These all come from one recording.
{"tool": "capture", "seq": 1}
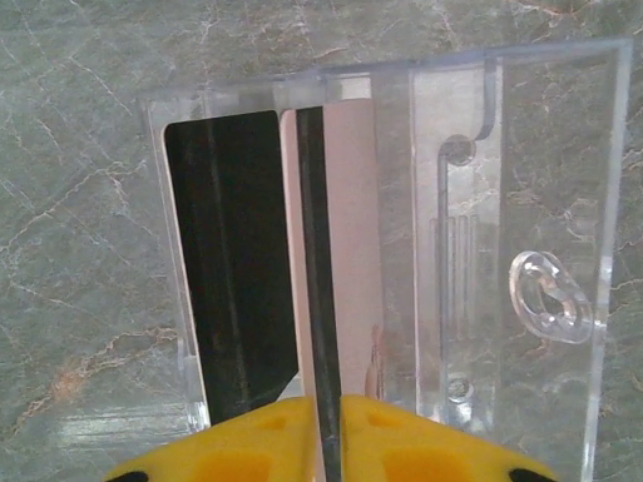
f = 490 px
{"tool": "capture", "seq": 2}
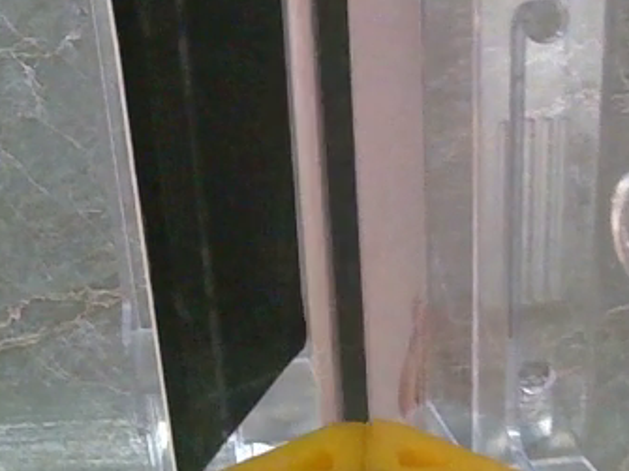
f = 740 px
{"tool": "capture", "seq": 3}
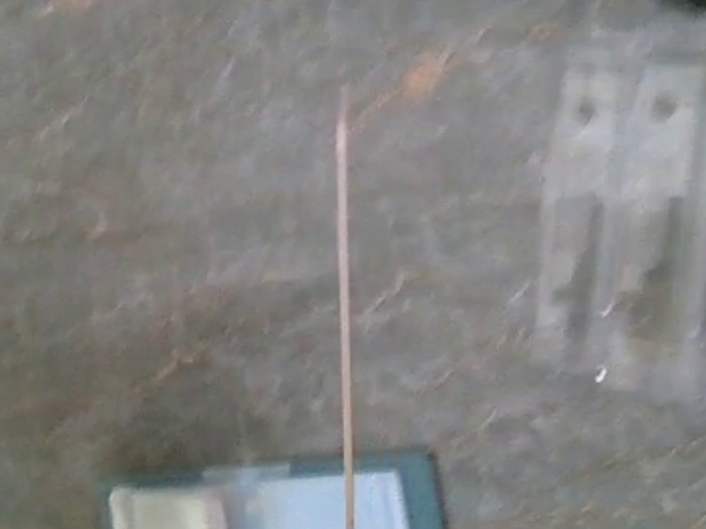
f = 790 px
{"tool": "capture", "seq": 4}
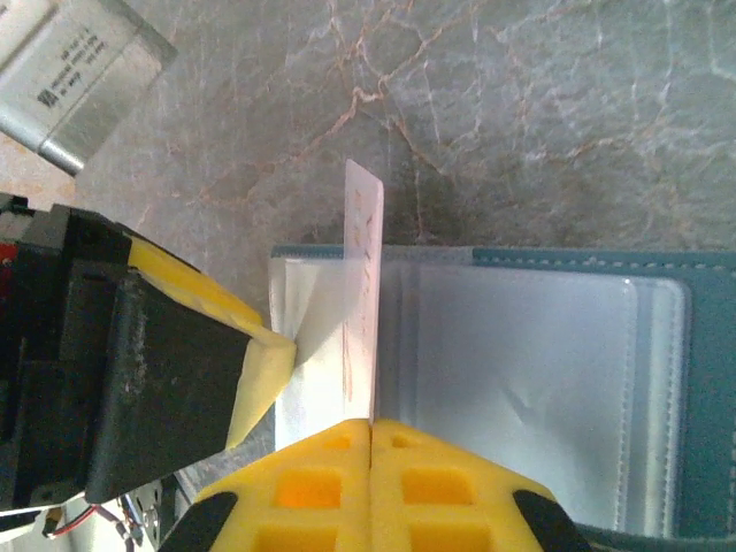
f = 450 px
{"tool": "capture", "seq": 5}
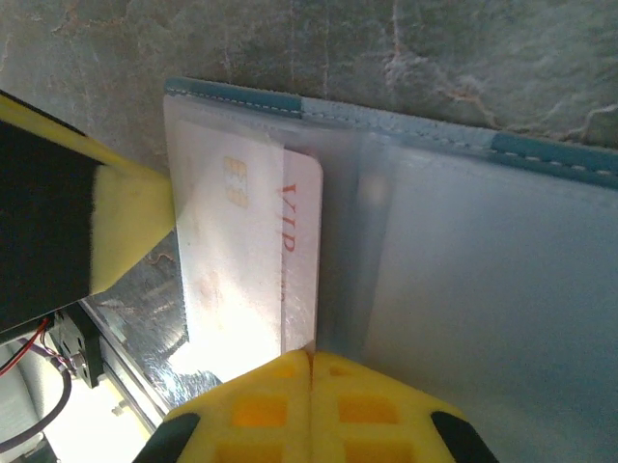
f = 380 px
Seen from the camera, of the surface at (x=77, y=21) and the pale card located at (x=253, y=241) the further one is the surface at (x=77, y=21).
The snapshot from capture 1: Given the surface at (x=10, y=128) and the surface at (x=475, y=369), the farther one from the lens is the surface at (x=475, y=369).
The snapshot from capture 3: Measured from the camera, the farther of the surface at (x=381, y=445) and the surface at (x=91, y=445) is the surface at (x=91, y=445).
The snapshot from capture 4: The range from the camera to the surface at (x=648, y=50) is 0.086 metres.
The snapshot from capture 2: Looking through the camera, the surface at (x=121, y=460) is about 0.213 metres away.
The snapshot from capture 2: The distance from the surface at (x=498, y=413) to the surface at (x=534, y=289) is 0.039 metres.
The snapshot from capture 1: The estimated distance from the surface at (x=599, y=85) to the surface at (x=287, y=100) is 0.112 metres.
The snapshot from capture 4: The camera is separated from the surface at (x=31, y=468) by 0.109 metres.
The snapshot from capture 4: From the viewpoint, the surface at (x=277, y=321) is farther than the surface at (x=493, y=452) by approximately 0.068 metres.
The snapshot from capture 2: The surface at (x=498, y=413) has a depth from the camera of 0.210 metres.
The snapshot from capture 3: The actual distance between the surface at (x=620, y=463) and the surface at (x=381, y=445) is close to 0.086 metres.
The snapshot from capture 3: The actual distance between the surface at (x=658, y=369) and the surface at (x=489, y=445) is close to 0.064 metres.
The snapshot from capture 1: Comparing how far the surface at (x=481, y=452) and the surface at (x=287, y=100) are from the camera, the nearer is the surface at (x=481, y=452).
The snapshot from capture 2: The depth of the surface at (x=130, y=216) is 0.187 metres.
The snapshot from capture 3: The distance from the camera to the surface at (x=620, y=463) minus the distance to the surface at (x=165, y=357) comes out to -0.072 metres.
